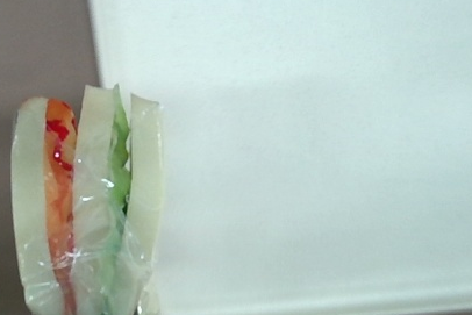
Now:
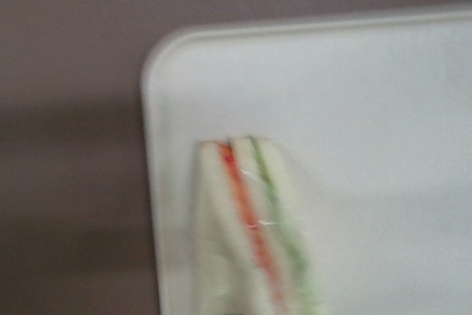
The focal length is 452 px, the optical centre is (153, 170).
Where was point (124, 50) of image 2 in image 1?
out of view
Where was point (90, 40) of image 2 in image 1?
out of view
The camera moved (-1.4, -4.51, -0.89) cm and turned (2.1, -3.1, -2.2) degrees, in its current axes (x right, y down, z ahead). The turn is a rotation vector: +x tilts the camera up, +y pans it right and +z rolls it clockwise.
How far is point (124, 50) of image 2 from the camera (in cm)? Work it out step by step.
Match in image 1: out of view, so can't triangulate
Estimated depth ≈ 28.6 cm
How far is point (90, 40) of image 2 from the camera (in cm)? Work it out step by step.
Match in image 1: out of view, so can't triangulate
Estimated depth ≈ 28.6 cm
